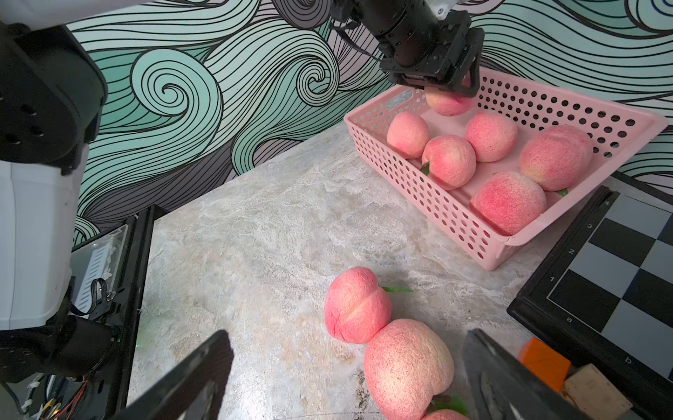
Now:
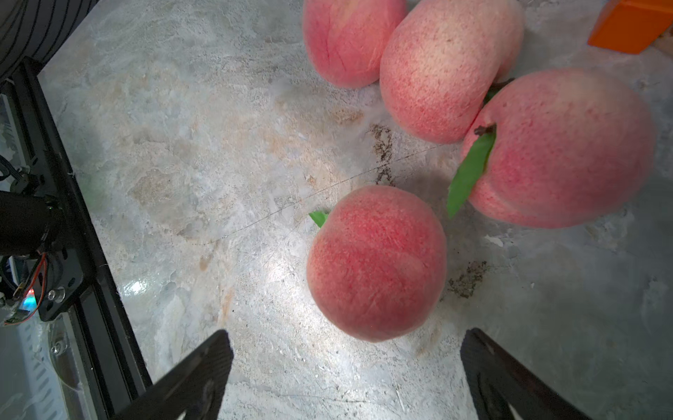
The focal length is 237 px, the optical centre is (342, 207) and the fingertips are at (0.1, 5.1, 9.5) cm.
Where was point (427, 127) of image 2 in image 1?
[385, 416]
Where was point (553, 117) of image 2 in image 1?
out of view
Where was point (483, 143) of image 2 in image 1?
out of view
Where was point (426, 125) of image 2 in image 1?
[385, 415]
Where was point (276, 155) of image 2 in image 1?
[286, 364]
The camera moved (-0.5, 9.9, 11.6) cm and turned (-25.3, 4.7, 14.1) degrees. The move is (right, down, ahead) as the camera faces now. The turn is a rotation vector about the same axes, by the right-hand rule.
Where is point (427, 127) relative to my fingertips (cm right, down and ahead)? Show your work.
In image 1: (385, 416)
Lens distortion: small, but non-square pixels can throw off triangulation
Estimated depth: about 14.1 cm
Right of the camera: about 5.1 cm
Down from the camera: about -4.5 cm
From the fingertips = (right, down, depth) - fingertips = (5.1, -4.5, 14.1) - (0.1, 5.1, 9.5) = (5.0, -9.6, 4.6) cm
If I closed now, would that point be between the fingertips? no
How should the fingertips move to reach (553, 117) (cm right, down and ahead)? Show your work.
In image 1: out of view, so can't triangulate
Estimated depth: about 9.6 cm
Right of the camera: about 8.6 cm
Down from the camera: about -3.5 cm
From the fingertips = (right, down, depth) - fingertips = (8.6, -3.5, 9.6) - (0.1, 5.1, 9.5) = (8.5, -8.6, 0.1) cm
If I closed now, would that point be between the fingertips? no
